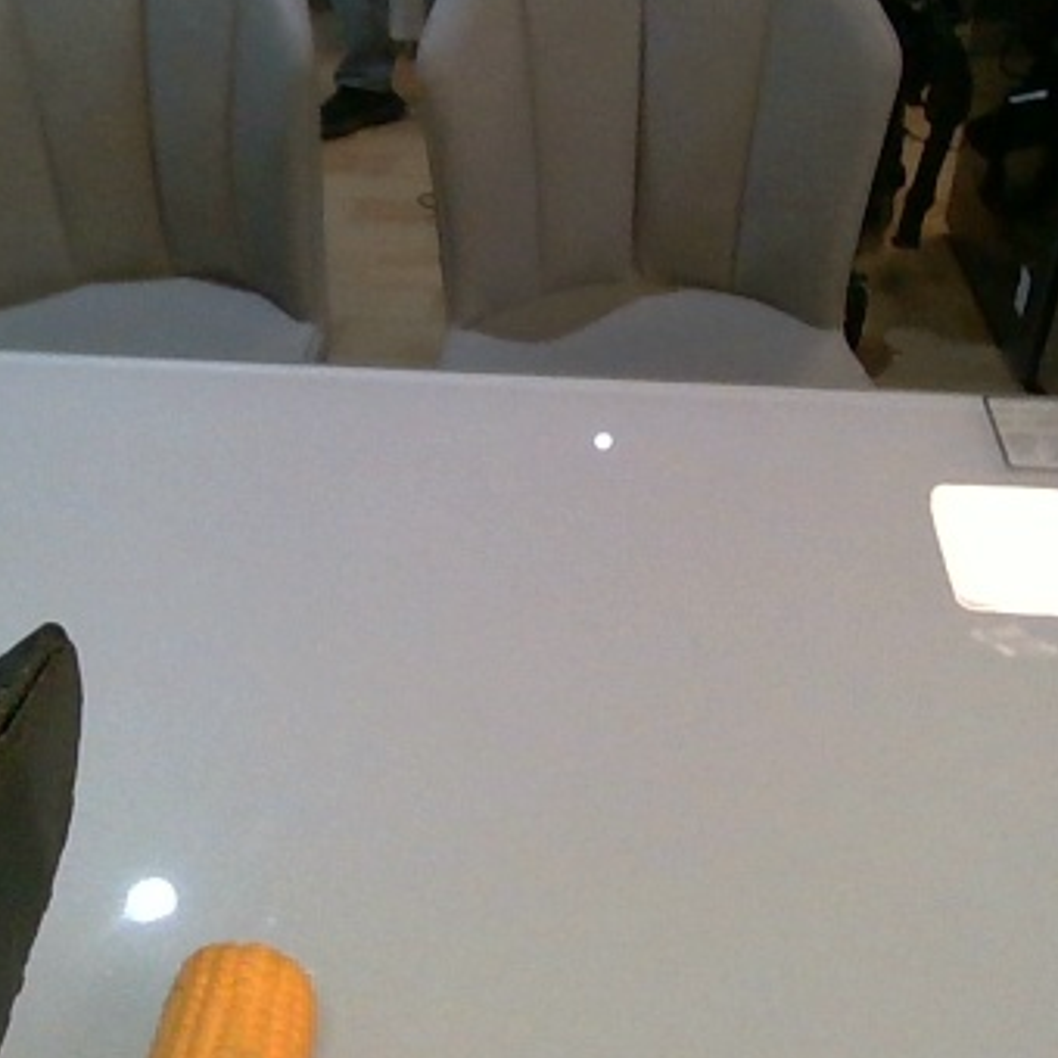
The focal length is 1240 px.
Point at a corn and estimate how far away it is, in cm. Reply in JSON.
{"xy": [228, 1043], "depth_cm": 37.0}
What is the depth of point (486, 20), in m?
1.087
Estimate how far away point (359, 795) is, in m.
0.523
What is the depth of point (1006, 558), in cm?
64.8
